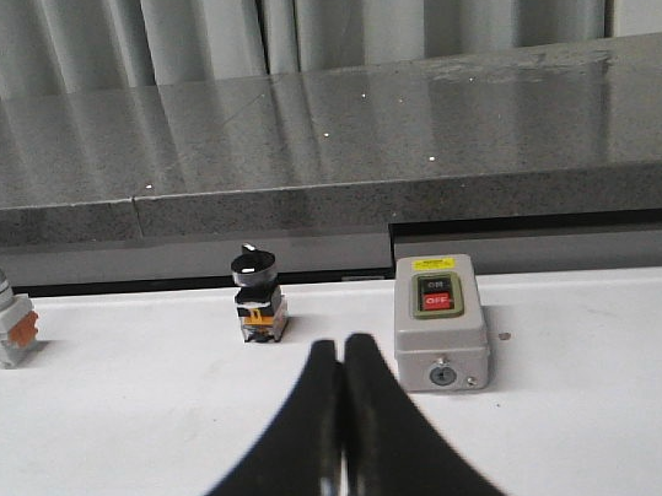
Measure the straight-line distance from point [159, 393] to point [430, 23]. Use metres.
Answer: About 0.698m, straight-line.
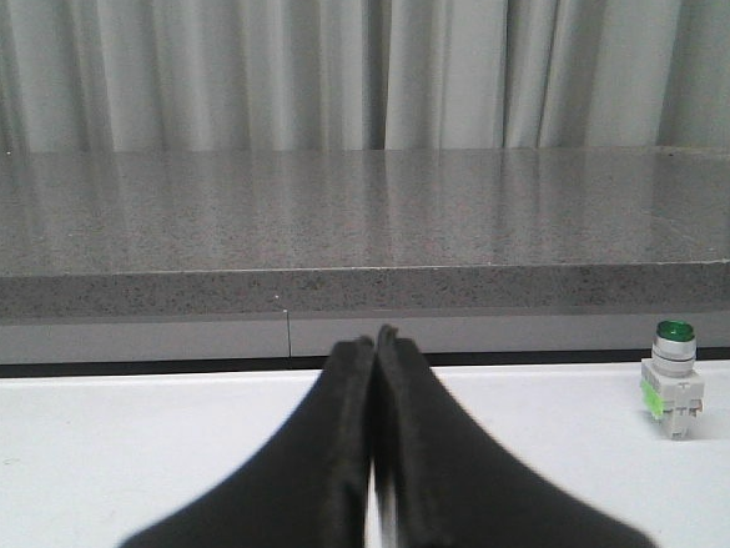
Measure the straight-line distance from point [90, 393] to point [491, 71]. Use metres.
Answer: About 0.812m, straight-line.
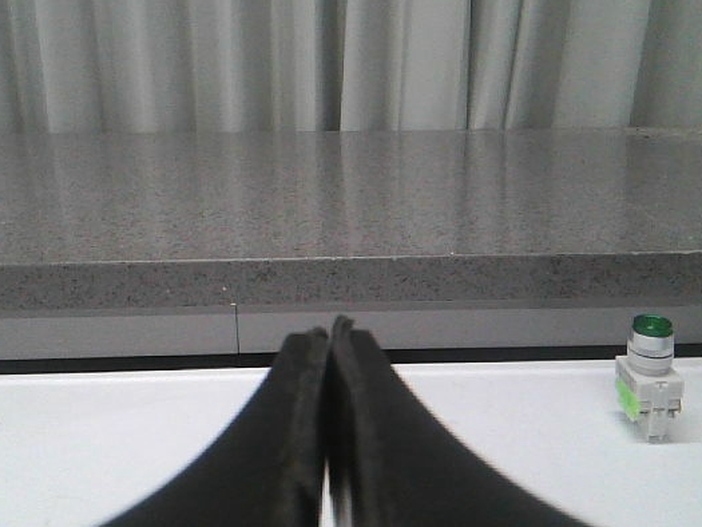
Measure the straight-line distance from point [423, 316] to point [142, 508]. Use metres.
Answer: About 0.482m, straight-line.
